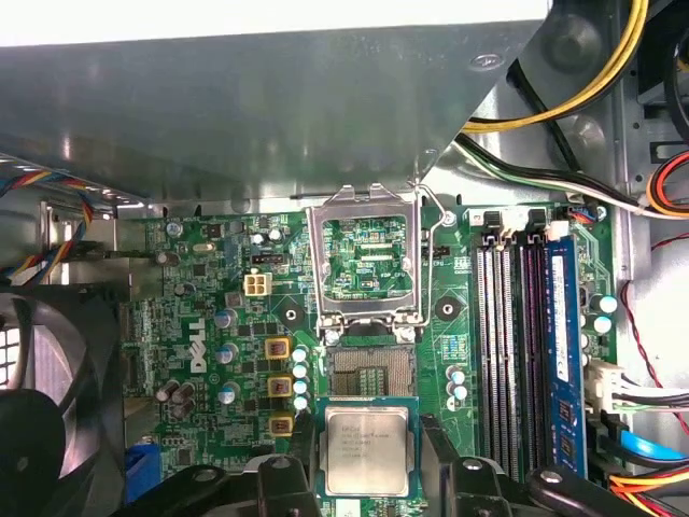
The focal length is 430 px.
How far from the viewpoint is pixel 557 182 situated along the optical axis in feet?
0.656

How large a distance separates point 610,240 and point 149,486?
0.247 m

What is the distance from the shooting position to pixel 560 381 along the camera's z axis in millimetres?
186

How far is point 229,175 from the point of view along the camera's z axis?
161 mm

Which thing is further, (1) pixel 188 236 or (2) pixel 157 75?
(1) pixel 188 236

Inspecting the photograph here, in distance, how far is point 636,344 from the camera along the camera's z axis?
0.676 feet

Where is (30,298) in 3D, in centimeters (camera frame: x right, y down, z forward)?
(-9.3, 1.0, 12.4)

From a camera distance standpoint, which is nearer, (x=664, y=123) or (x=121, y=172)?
(x=121, y=172)

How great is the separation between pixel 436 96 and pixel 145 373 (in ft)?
0.612

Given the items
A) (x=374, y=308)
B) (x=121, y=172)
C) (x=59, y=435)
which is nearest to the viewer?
(x=59, y=435)

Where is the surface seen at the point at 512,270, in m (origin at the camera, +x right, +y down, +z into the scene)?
(0.081, 0.003, 0.204)

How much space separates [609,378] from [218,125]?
18.3 centimetres

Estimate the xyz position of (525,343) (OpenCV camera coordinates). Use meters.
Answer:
(0.084, 0.037, 0.197)

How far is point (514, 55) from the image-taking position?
0.076 m

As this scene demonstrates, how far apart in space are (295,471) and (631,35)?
0.168 meters

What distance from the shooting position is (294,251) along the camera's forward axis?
0.679 feet

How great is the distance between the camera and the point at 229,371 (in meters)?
0.207

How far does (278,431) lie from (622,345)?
0.173 meters

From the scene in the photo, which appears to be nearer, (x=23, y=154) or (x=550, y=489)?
(x=550, y=489)

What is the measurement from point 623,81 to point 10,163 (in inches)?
10.28

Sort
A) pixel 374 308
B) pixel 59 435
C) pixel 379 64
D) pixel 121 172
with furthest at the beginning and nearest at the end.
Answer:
pixel 374 308 > pixel 121 172 > pixel 59 435 > pixel 379 64

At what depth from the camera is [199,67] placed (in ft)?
0.251

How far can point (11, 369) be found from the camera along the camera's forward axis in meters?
0.141
